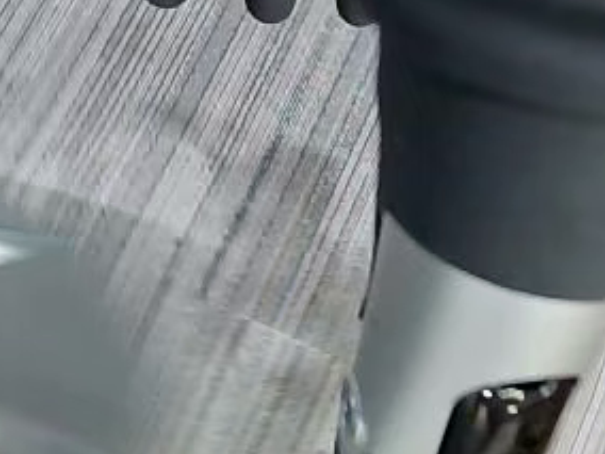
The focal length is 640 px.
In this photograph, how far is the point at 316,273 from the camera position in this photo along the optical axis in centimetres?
61.7

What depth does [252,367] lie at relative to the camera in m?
0.593

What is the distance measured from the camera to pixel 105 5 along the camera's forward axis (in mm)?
597

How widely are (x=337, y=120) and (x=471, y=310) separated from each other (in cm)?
55.7

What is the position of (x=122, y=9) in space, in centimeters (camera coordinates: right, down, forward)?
(-16.6, -20.2, 59.6)

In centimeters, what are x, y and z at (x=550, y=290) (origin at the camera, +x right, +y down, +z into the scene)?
(3.0, 0.8, 7.7)

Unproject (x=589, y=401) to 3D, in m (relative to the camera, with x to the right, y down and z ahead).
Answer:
(0.316, 0.191, 0.711)

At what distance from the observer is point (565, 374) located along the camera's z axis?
3.66 inches

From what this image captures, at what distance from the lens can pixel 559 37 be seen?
0.058 metres

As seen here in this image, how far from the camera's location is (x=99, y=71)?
587 millimetres

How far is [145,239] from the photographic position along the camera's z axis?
0.571m

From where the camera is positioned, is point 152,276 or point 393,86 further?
point 152,276

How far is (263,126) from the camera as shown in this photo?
602 mm

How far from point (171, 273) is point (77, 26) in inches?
9.53

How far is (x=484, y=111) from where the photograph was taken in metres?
0.066

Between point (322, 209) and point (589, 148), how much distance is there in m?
0.557

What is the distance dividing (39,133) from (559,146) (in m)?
0.579

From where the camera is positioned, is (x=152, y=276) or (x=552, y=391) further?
(x=152, y=276)

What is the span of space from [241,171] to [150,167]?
80mm

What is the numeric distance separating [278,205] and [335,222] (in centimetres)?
6.0
